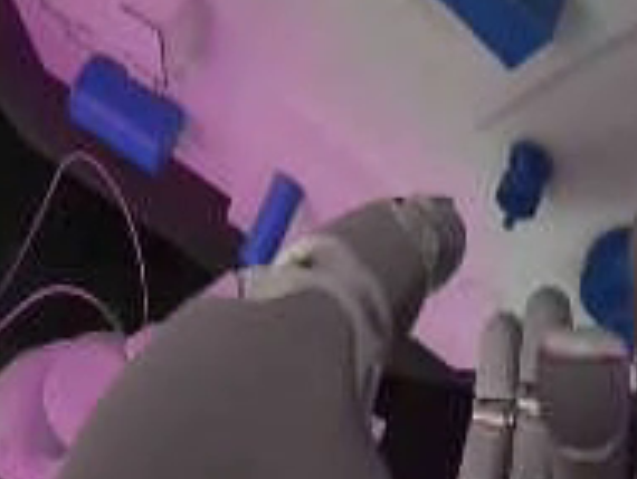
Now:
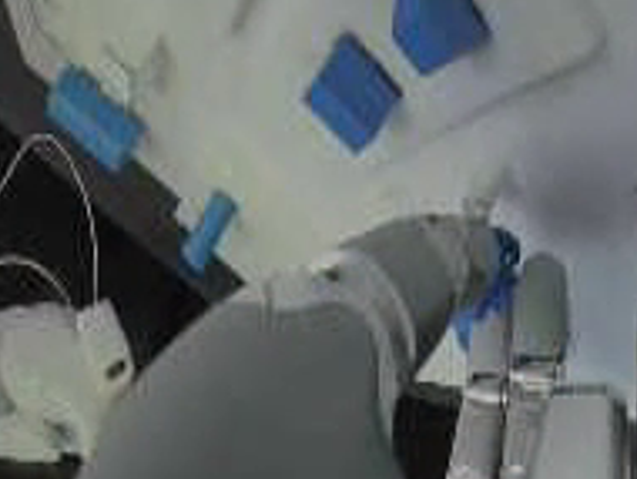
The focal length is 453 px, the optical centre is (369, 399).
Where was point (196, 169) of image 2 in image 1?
[251, 154]
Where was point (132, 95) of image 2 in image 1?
[165, 70]
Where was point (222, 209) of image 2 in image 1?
[286, 198]
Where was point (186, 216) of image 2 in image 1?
[239, 215]
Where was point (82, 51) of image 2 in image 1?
[99, 26]
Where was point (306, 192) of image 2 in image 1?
[399, 158]
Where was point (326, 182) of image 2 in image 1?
[429, 140]
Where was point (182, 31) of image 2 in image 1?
out of view
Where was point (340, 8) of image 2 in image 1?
out of view
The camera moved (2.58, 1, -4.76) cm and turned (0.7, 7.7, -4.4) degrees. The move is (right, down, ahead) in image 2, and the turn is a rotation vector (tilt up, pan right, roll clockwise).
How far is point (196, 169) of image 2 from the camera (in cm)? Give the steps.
Same point in image 1: (251, 154)
Lens distortion: too large to triangulate
Depth ≈ 26.0 cm
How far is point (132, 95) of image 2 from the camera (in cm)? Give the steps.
Same point in image 1: (165, 70)
Lens distortion: too large to triangulate
Depth ≈ 18.0 cm
